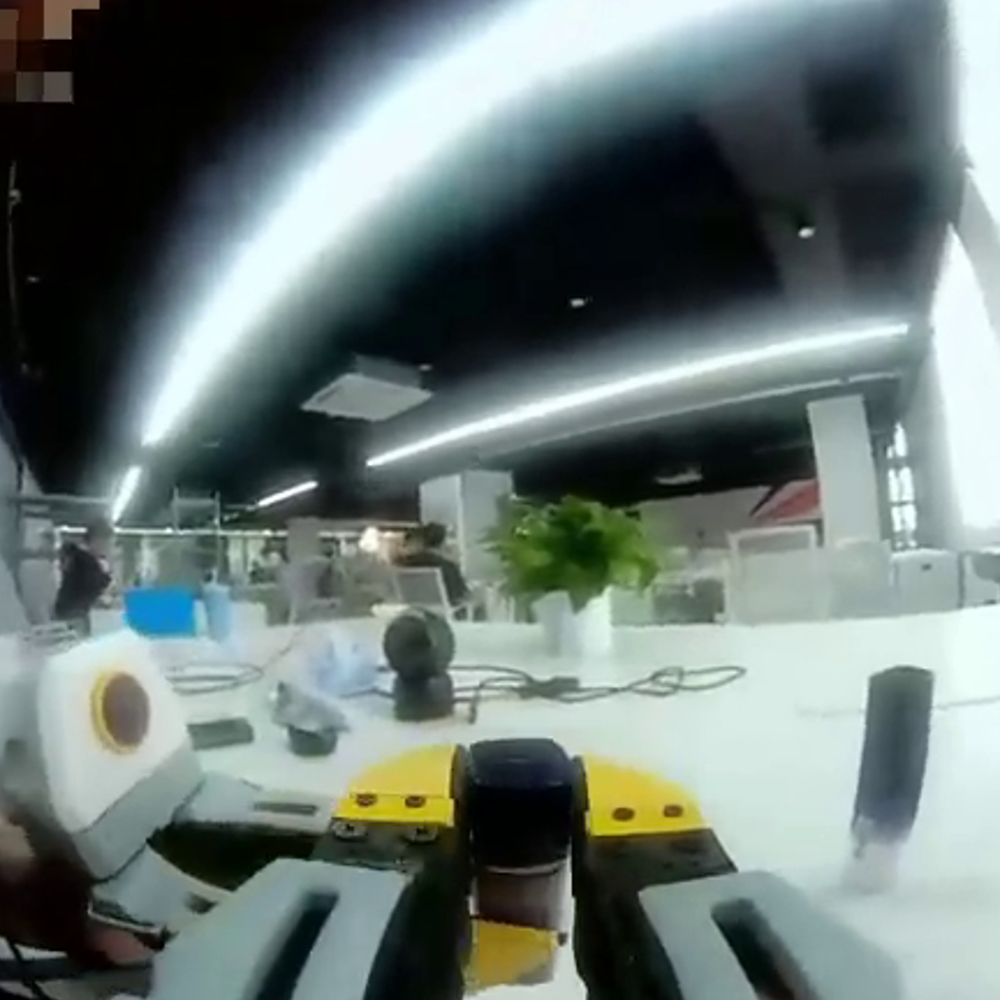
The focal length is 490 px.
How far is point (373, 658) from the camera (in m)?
0.719
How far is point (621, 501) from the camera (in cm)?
518.2
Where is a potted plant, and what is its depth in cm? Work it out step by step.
Position in the image: (570, 549)
Edges: (535, 614), (603, 507)
Span in the image = √((603 - 535)² + (614 - 507)²) = 127 px
Physical span ≈ 24.6 cm
Distance = focal length × physical span / span in the image = 490 × 24.6 / 127 = 94.9 cm
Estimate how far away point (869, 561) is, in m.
1.136
